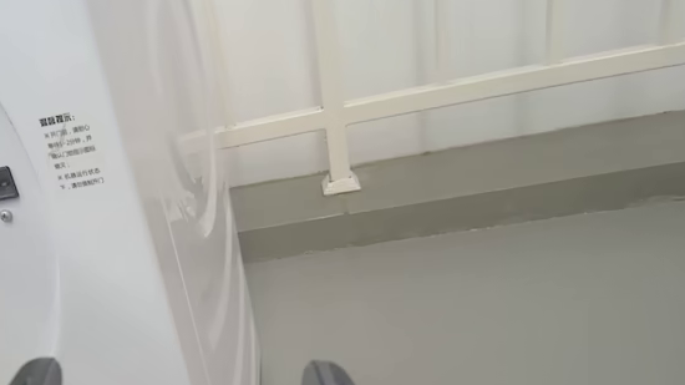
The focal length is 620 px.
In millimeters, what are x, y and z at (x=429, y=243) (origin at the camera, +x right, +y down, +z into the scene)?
(161, 102, 1274)

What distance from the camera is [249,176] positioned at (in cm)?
144.4

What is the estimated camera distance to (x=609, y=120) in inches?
59.96

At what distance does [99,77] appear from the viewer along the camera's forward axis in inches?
13.65

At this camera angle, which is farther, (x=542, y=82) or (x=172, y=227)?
(x=542, y=82)

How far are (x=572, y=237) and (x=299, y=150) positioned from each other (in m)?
0.562

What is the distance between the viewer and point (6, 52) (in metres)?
0.336

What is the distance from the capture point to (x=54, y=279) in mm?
404

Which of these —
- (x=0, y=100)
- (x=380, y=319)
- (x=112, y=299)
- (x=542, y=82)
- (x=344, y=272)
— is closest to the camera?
(x=0, y=100)

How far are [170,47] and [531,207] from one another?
927mm

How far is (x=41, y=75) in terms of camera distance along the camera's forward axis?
343mm

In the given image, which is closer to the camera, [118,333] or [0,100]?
[0,100]

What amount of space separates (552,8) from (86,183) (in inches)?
46.38

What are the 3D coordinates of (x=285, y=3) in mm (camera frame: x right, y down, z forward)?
(-120, -368, 1319)

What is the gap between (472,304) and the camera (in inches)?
41.58

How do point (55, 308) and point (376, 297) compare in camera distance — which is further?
point (376, 297)

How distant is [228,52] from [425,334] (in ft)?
2.354

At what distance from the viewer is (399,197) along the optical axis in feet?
4.300

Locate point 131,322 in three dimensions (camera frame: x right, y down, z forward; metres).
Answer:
(-0.144, 0.087, 0.403)

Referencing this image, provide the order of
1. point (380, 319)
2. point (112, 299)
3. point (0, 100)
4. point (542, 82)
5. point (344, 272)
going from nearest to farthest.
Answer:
point (0, 100) → point (112, 299) → point (380, 319) → point (344, 272) → point (542, 82)

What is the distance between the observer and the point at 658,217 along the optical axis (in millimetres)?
1263

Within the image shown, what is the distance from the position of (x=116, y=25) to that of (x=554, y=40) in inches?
45.24

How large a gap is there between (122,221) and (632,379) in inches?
28.75
